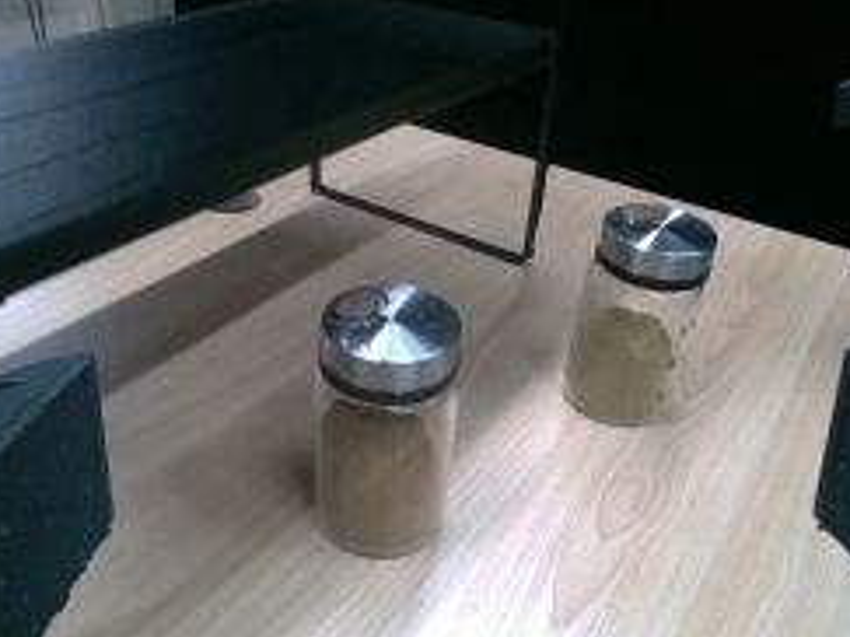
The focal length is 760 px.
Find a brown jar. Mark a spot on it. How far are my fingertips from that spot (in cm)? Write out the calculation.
Where the fingertips would meet: at (443, 384), depth: about 11.4 cm
Brown jar: at (386, 421), depth: about 36.1 cm
Forward = object depth - fingertip depth = 36.1 - 11.4 = 24.7 cm
Right of the fingertips: about -0.6 cm
Down from the fingertips: about 3.4 cm
Straight-line distance = sqrt(forward^2 + right^2 + down^2) = sqrt(24.7^2 + (-0.6)^2 + 3.4^2) = 24.9 cm
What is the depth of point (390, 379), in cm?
34.8
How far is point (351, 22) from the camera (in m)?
0.584
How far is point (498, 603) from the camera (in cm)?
39.2
